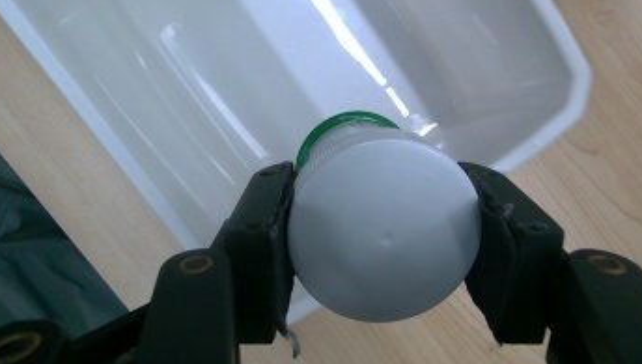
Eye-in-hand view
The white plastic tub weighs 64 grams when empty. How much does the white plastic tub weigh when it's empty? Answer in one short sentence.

The empty white tub weighs 64 grams.

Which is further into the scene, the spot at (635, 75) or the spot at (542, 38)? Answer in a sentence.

Between the spot at (635, 75) and the spot at (542, 38), the object deeper in the scene is the spot at (635, 75).

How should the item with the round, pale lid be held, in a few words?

Firmly by its sides, without squeezing hard

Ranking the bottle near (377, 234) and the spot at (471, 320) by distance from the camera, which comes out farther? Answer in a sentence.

Measured from the camera, the farther of the bottle near (377, 234) and the spot at (471, 320) is the spot at (471, 320).

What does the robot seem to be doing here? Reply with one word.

Grasping

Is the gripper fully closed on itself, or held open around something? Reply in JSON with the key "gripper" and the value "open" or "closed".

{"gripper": "open"}

